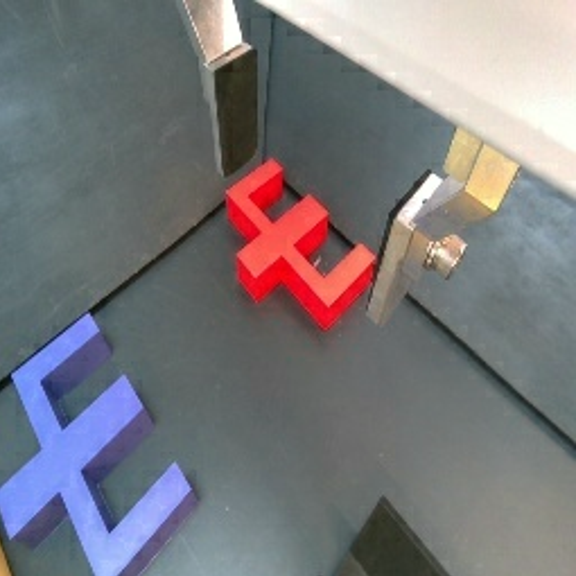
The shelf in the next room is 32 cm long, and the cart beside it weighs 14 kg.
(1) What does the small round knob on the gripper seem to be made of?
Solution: It seems to be made of metal.
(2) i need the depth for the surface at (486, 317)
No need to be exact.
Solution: 321 millimetres
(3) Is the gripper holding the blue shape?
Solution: No, it isn't
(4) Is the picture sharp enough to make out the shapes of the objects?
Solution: Yes, clear enough
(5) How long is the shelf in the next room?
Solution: 32 cm
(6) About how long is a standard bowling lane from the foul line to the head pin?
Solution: It is about 18.3 metres, or 60 feet, long.
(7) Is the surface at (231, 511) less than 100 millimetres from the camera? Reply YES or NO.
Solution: NO
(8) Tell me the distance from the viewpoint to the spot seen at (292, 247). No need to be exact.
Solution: 350 millimetres
